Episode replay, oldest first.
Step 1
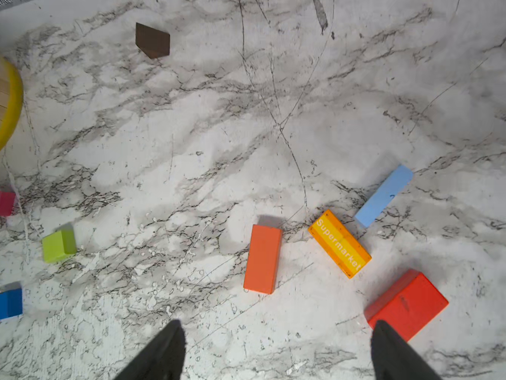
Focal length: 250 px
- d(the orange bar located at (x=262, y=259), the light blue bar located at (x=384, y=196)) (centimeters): 12.6
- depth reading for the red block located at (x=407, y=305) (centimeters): 19.2
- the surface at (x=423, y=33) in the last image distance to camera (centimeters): 24.6
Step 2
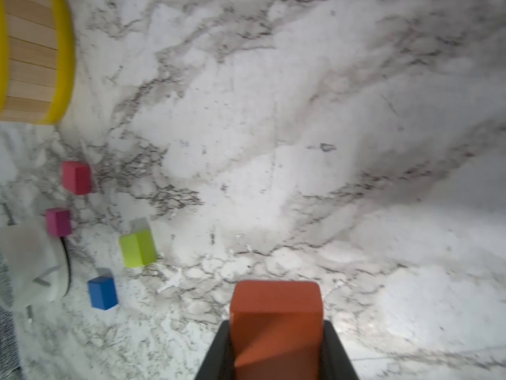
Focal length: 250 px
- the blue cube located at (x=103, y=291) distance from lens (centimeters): 29.8
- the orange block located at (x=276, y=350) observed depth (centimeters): 8.2
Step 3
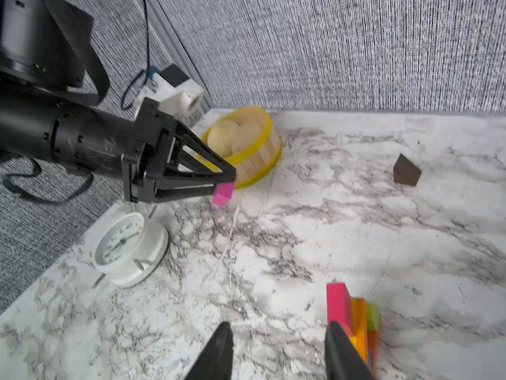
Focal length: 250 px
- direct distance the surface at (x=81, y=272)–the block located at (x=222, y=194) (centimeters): 41.7
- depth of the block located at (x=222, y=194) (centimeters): 27.7
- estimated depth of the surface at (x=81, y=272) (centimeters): 52.8
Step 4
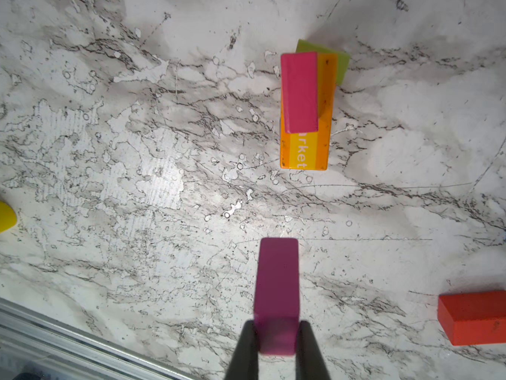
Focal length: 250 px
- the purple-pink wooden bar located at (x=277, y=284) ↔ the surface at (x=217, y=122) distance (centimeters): 15.1
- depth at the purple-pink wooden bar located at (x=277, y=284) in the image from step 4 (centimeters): 8.5
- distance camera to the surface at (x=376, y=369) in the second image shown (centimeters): 14.3
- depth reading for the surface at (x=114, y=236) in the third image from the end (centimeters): 29.6
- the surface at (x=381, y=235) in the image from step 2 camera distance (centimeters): 13.3
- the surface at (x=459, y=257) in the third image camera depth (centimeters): 24.2
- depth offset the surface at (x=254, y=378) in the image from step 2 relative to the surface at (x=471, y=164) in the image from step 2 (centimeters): -2.1
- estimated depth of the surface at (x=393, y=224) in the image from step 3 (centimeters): 29.8
